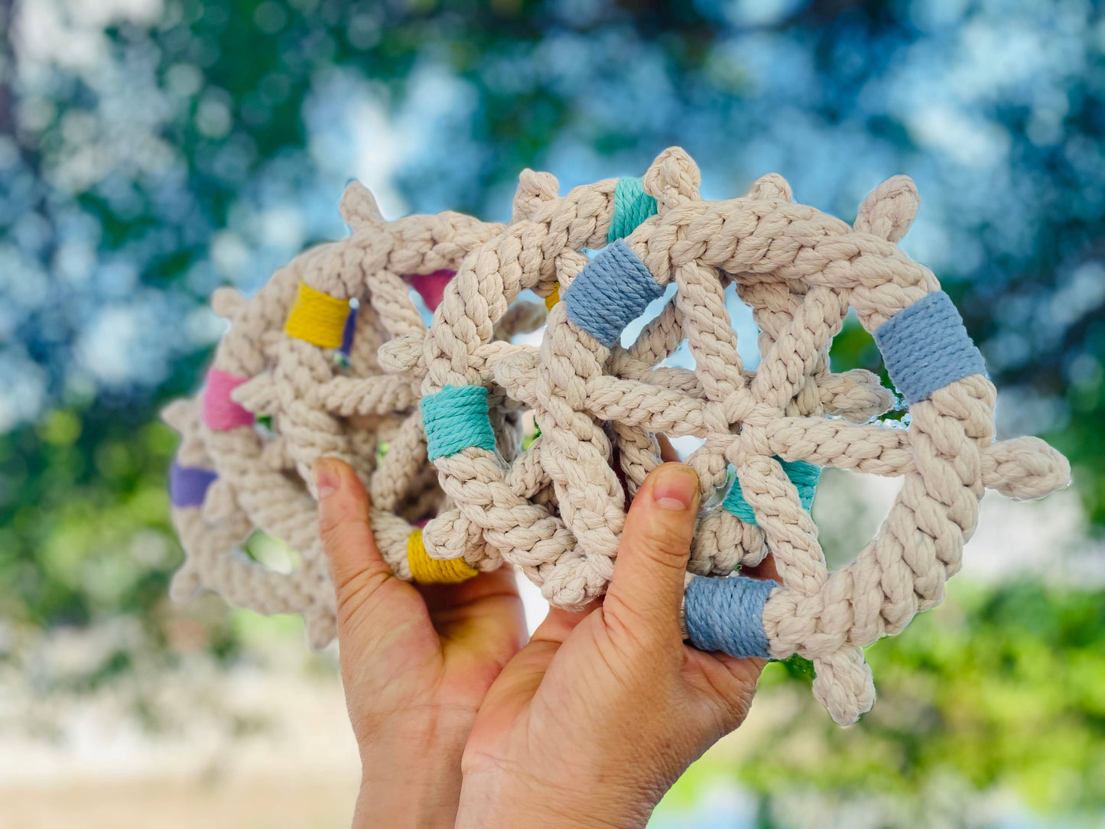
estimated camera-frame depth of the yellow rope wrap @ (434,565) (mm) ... 382
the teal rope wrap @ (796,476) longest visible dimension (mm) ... 32
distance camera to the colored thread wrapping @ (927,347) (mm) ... 309
